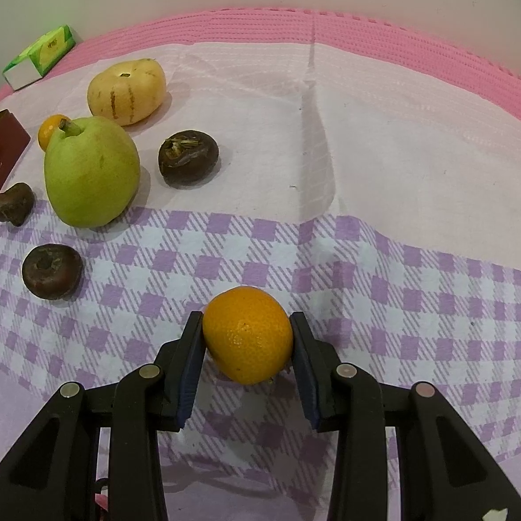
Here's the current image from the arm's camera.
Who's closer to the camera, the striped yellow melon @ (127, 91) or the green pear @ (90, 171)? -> It looks like the green pear is nearer.
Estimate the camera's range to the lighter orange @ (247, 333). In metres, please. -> Maybe 0.097 m.
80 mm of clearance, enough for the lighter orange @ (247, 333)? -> Yes
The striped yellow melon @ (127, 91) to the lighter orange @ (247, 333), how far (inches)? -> roughly 7.1 in
